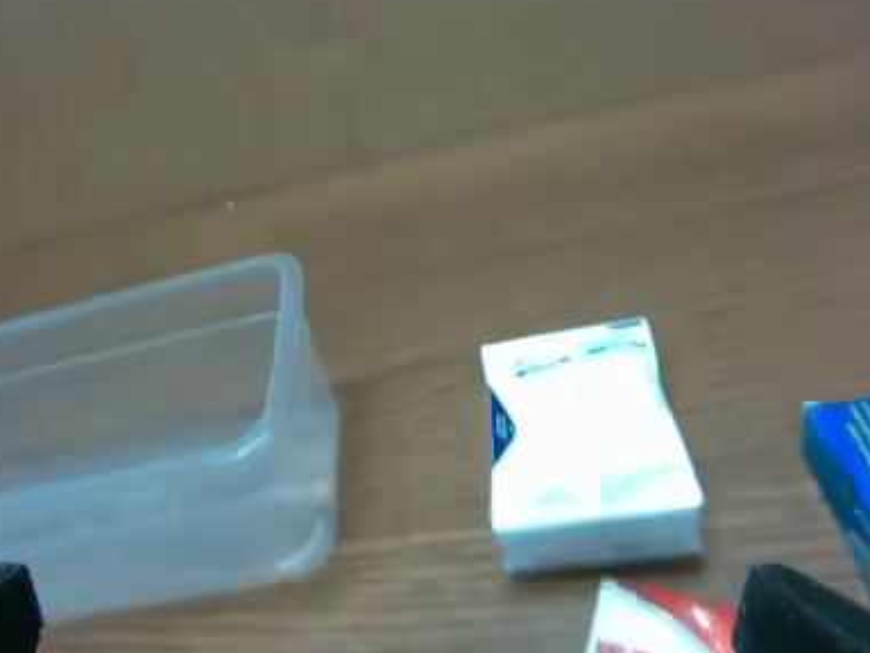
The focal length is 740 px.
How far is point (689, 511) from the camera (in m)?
0.27
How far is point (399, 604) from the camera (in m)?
0.32
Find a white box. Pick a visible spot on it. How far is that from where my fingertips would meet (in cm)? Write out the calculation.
Where the fingertips would meet: at (374, 605), depth ~ 9.5 cm
White box: at (596, 504), depth ~ 28.1 cm
Forward = object depth - fingertip depth = 28.1 - 9.5 = 18.6 cm
Right of the fingertips ~ 8.5 cm
Down from the fingertips ~ 3.0 cm
Total distance = sqrt(forward**2 + right**2 + down**2) = sqrt(18.6**2 + 8.5**2 + 3.0**2) = 20.7 cm
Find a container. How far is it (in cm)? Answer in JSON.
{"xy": [94, 441], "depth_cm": 45.3}
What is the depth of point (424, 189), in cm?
57.4
